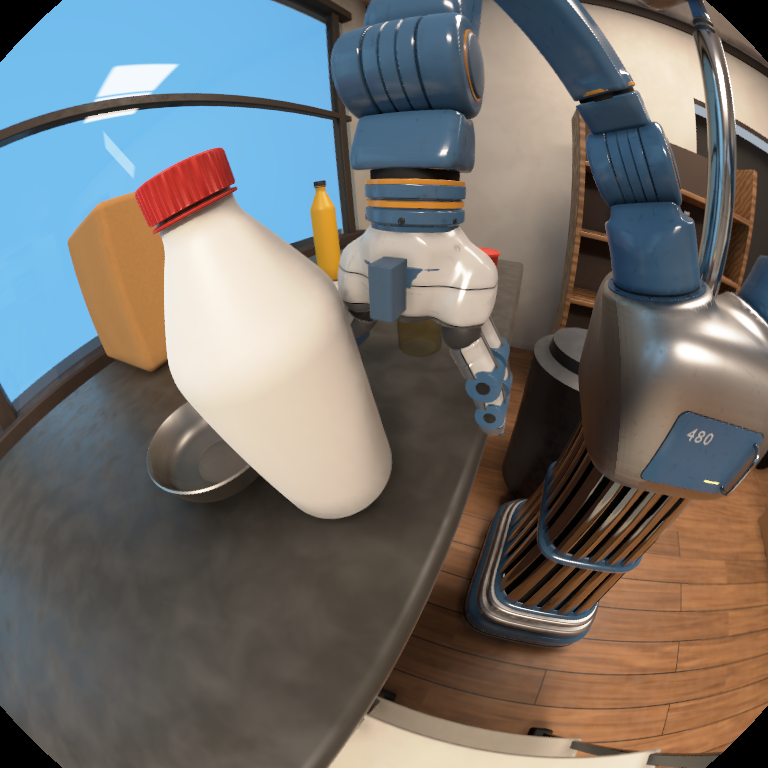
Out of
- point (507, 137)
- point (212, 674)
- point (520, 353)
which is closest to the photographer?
point (212, 674)

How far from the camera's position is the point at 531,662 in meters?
0.622

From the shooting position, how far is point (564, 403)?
84.9cm

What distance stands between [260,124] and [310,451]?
164.3cm

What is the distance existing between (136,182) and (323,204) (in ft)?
2.487

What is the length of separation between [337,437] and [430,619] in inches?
41.15

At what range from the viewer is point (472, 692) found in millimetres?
576

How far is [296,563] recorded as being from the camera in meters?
0.213

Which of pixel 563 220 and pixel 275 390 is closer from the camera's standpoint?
pixel 275 390

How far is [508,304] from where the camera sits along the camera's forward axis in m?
0.628

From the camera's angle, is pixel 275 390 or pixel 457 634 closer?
pixel 275 390

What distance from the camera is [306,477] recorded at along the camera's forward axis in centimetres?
18.1

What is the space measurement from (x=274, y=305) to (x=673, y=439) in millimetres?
438

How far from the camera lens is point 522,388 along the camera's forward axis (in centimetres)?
184.1

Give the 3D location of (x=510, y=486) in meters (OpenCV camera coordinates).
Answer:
(0.573, 0.465, 1.233)

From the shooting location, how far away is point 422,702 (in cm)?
56.9

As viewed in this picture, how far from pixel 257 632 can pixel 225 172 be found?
0.948 feet

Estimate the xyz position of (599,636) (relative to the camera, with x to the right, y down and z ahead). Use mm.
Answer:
(789, 925, 619)

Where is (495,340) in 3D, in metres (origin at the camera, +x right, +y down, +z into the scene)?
(0.078, -0.030, 0.199)

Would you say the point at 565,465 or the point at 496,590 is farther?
the point at 496,590

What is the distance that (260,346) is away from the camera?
0.118 m

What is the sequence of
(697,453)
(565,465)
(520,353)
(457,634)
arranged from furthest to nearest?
(520,353) → (457,634) → (565,465) → (697,453)

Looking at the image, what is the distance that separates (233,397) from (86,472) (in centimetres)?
42.4
